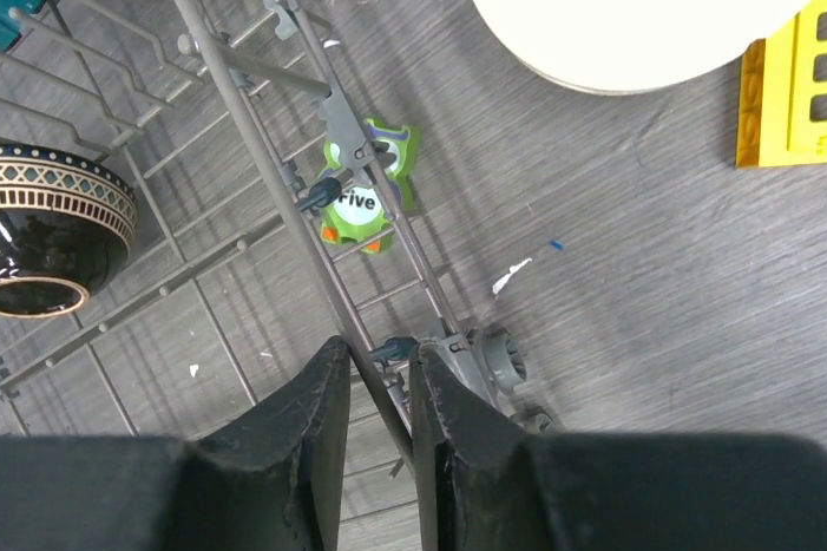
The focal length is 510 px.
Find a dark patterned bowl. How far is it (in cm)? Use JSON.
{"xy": [18, 212], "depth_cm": 24.4}
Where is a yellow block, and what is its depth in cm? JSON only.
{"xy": [782, 140], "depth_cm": 19.4}
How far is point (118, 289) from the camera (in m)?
0.374
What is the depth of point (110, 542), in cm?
3.0
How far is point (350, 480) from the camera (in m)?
0.335
